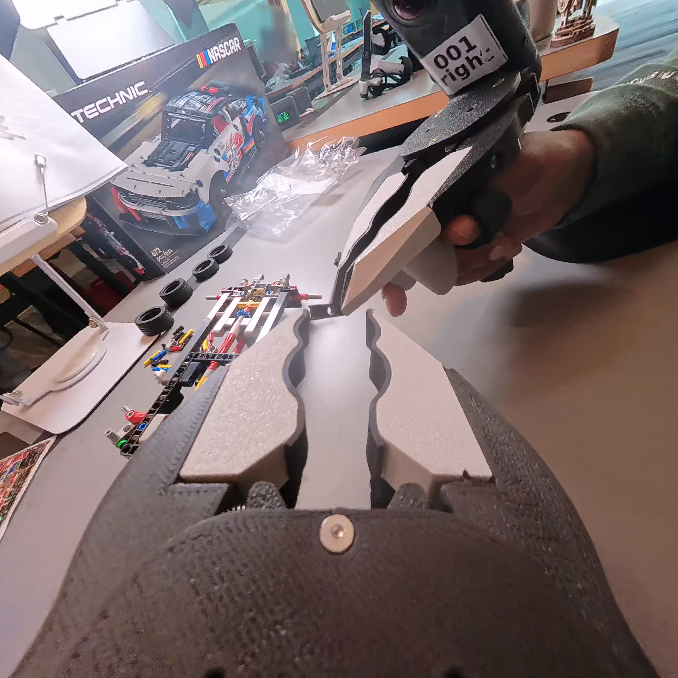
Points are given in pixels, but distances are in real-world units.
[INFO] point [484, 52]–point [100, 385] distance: 48 cm.
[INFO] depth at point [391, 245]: 14 cm.
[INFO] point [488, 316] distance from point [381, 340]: 16 cm.
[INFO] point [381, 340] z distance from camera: 11 cm.
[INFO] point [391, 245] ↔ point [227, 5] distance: 614 cm.
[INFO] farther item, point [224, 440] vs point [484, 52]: Point [484, 52].
